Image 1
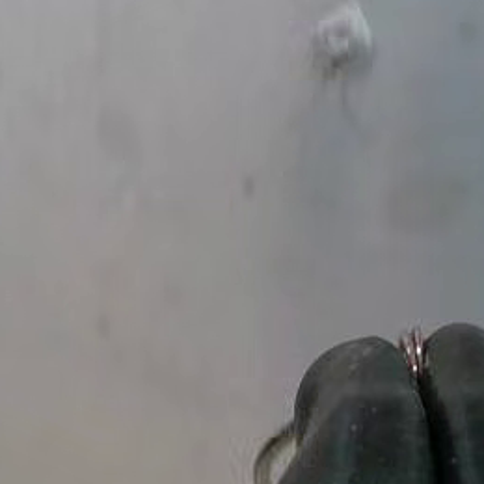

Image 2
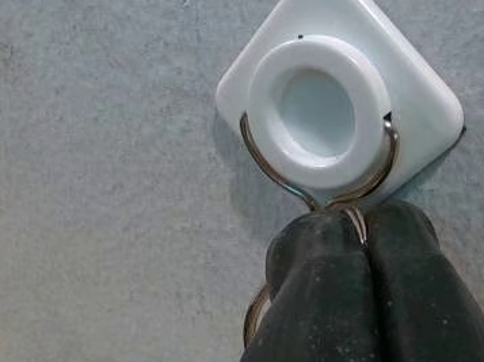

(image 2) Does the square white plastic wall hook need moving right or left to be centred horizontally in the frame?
left
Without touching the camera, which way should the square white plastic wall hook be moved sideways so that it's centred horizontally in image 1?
left
